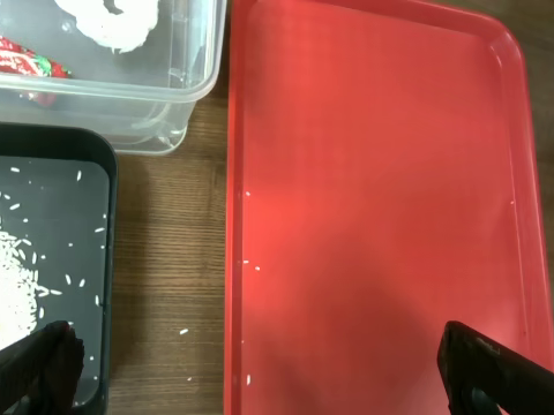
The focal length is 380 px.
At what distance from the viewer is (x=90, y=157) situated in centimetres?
25.5

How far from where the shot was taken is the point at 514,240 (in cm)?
36.3

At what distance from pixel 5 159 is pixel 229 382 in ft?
0.713

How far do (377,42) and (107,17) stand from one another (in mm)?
233

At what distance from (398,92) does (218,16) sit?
21.1 cm

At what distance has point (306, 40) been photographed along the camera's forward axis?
0.329 meters

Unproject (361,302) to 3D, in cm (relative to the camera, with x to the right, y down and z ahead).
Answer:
(6.9, 7.8, 30.8)

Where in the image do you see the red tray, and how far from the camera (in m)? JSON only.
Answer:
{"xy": [387, 208], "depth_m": 0.328}

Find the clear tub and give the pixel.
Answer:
[167, 93]

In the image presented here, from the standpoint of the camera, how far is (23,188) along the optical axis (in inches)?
9.65

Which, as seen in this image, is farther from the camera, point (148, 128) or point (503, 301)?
point (503, 301)

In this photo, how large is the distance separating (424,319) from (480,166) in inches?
6.20

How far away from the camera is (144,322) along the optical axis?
10.15 inches

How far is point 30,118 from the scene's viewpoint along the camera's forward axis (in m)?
0.216

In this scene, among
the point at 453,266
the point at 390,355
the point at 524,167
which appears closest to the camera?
the point at 390,355

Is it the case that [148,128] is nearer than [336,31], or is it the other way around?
[148,128]

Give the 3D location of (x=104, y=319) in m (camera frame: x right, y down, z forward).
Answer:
(-0.114, 0.074, 0.240)

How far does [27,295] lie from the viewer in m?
0.236

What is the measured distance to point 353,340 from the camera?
30.1cm
